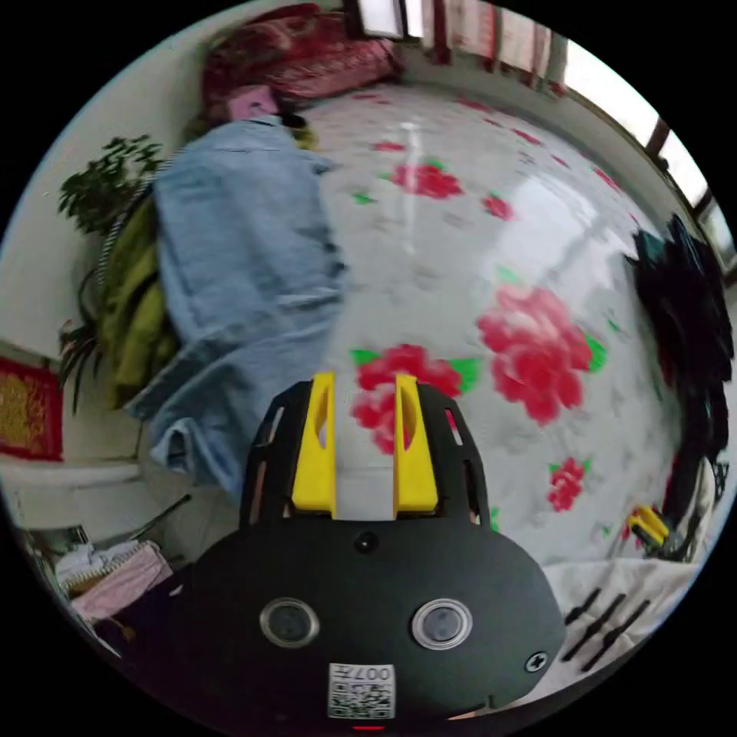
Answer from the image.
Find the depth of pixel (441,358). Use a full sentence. From where the picture was taken, pixel (441,358) is about 0.274 m away.
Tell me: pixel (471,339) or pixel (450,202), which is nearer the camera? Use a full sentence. Of pixel (471,339) and pixel (450,202), the lower depth value goes to pixel (471,339).
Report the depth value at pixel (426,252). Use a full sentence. From where the picture was taken, pixel (426,252) is about 0.296 m away.
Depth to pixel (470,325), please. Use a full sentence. Pixel (470,325) is at a depth of 0.278 m.
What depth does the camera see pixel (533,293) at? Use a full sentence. The picture puts pixel (533,293) at a depth of 0.282 m.
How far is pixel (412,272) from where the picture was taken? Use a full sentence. The estimated depth of pixel (412,272) from the camera is 0.284 m.
